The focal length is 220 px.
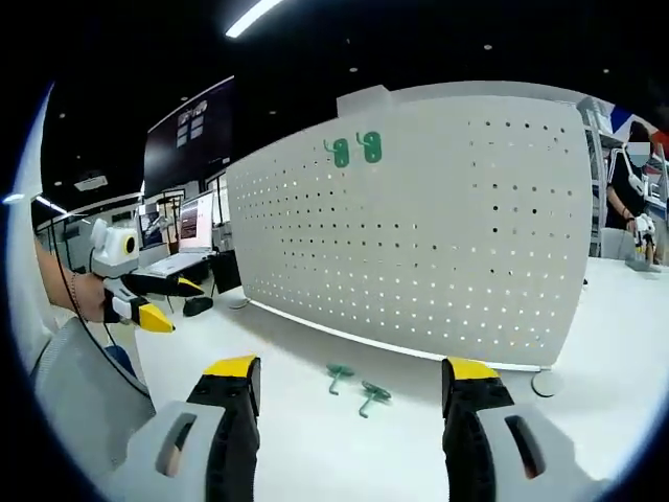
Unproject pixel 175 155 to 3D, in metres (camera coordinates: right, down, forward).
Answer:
(-0.693, -0.409, 0.617)

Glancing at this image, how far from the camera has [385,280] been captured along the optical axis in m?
0.32

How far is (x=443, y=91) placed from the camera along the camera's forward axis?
1967mm

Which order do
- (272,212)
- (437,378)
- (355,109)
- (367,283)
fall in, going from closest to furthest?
1. (437,378)
2. (367,283)
3. (272,212)
4. (355,109)

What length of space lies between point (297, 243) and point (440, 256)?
9.87 inches

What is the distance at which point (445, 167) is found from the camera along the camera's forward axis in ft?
0.76

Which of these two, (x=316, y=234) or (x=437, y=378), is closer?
(x=437, y=378)

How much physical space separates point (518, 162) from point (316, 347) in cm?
41.4

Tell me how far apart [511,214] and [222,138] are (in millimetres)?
796

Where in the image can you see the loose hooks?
(372, 390)

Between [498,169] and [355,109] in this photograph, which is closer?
[498,169]

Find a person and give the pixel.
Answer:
[629,190]

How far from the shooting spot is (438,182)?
0.24 m

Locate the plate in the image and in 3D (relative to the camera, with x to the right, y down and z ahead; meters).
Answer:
[418, 230], at (0.092, -0.034, 0.273)

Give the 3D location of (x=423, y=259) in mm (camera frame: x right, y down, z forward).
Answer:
(101, 4, 279)

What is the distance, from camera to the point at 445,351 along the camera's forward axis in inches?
11.47

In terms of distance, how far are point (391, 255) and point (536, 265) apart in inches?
7.88

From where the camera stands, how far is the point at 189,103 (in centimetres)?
55.4

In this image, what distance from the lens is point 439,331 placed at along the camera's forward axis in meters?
0.29

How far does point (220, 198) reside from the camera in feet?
17.29
